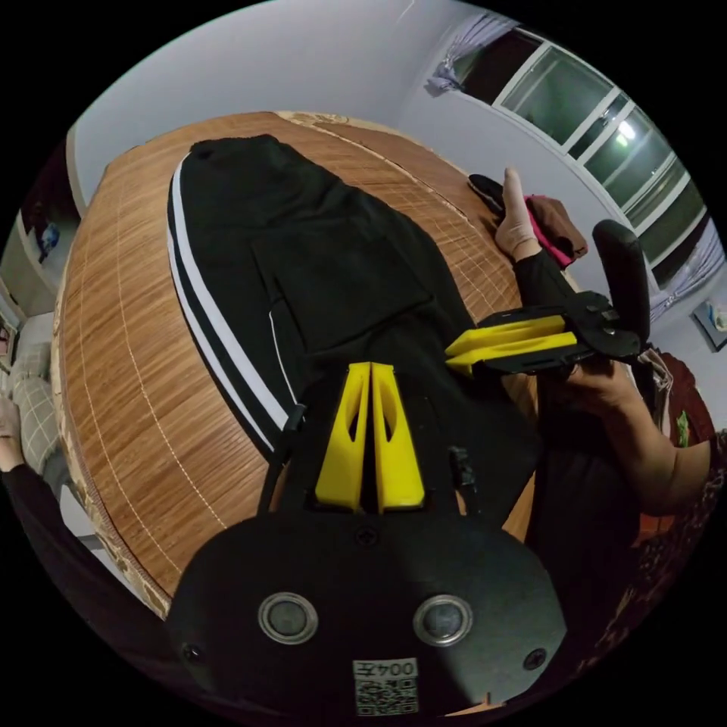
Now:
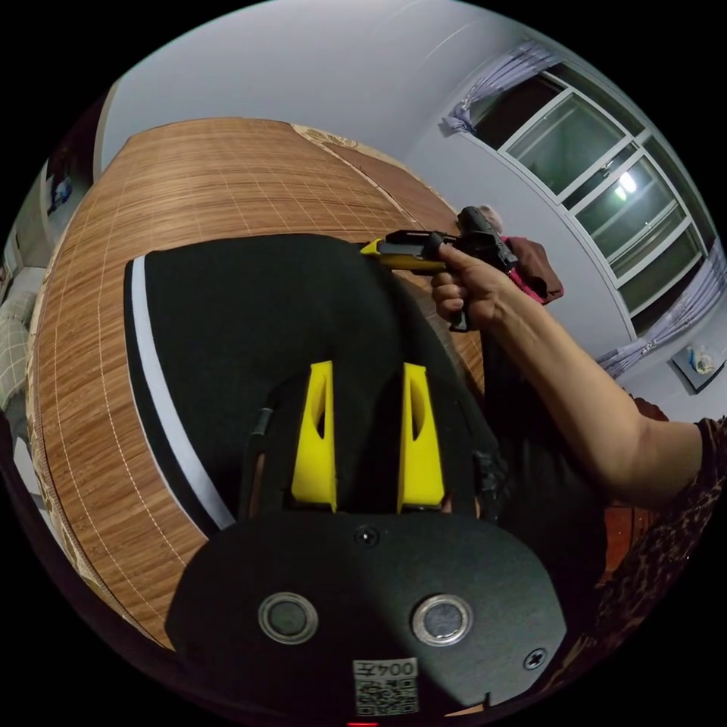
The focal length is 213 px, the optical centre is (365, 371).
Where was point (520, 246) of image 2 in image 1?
[541, 206]
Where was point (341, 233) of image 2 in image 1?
hidden
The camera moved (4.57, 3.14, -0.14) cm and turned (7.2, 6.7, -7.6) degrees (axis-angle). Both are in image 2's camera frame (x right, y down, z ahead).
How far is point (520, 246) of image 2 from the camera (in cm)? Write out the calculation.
In image 1: (541, 206)
Lens distortion: too large to triangulate
Estimated depth ≈ 57.3 cm
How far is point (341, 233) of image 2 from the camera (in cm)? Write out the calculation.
In image 1: hidden, so can't triangulate
Estimated depth ≈ 36.5 cm
